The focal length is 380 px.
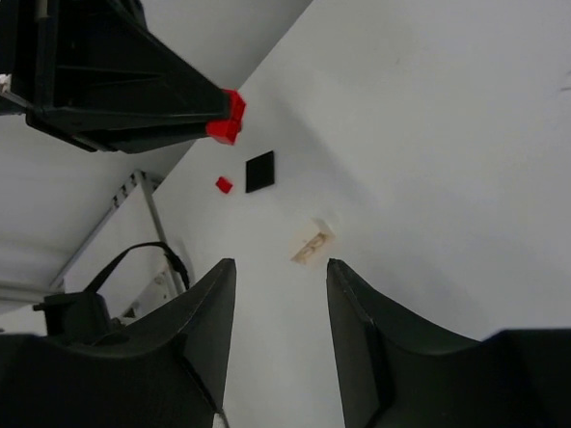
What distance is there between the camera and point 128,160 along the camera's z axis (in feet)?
2.27

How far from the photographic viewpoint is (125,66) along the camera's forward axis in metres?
0.18

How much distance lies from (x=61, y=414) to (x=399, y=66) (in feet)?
1.47

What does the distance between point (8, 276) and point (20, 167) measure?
27.4cm

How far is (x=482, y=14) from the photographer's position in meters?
0.37

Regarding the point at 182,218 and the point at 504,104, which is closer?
the point at 504,104

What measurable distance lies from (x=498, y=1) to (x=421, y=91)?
0.11 m

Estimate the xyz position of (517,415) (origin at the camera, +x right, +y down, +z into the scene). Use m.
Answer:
(0.021, 0.019, 0.034)

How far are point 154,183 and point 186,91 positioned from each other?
55.7cm

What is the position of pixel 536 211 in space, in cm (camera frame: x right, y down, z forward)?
(20.0, -0.2, 29.8)

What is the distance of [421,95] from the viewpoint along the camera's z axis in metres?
0.39

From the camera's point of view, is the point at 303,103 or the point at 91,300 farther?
the point at 303,103

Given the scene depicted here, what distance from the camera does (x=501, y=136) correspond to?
1.085ft

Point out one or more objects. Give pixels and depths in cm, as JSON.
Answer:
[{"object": "held red lego", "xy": [227, 125], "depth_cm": 18.6}]

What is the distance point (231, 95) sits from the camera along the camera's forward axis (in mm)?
186

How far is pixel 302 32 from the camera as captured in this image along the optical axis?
53.5cm

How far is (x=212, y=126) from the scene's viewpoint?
0.19m

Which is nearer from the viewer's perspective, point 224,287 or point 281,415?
point 224,287
